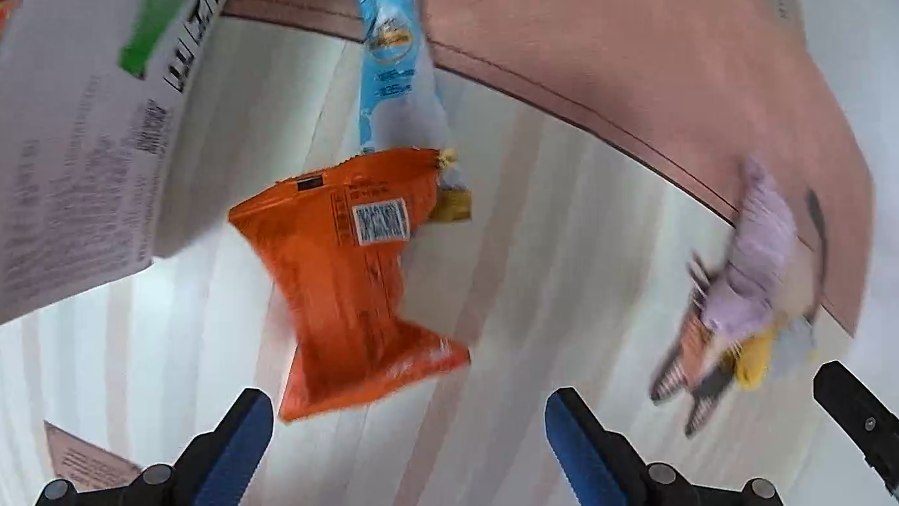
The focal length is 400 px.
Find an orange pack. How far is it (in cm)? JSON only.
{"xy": [332, 232], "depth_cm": 12.6}
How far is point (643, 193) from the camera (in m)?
0.17
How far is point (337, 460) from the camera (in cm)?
17.0
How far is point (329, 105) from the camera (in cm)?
13.9
